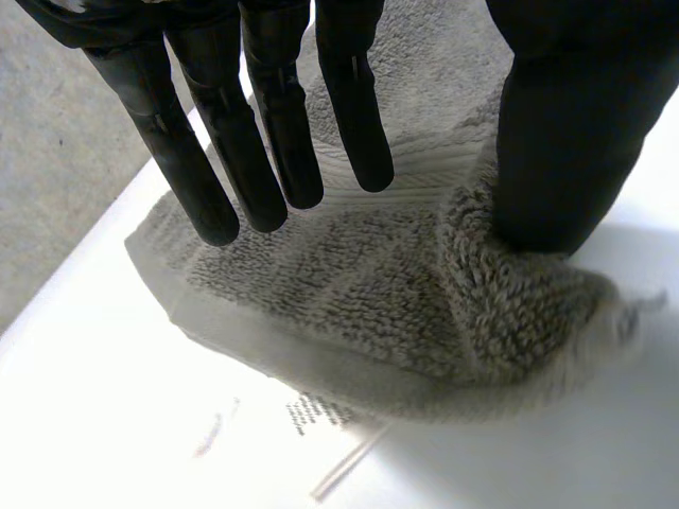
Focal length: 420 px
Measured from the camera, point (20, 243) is 570 millimetres away.
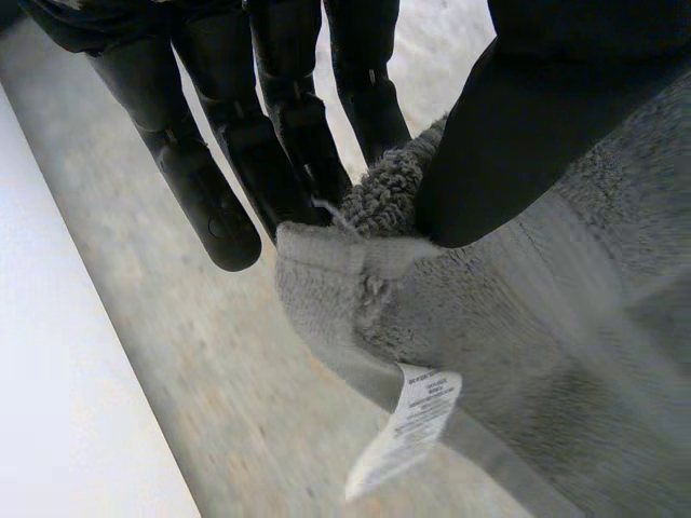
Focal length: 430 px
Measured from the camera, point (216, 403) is 556 millimetres away.
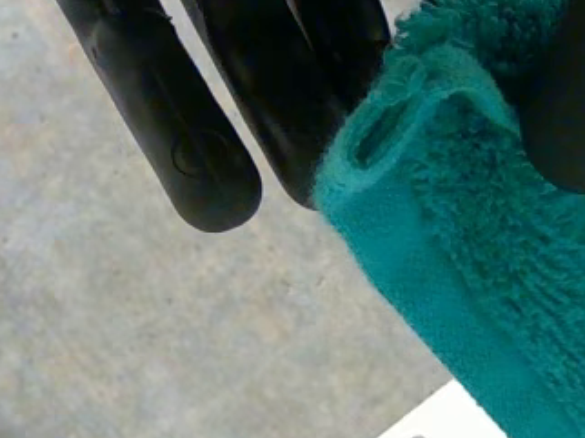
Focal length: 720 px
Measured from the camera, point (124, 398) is 669 millimetres away.
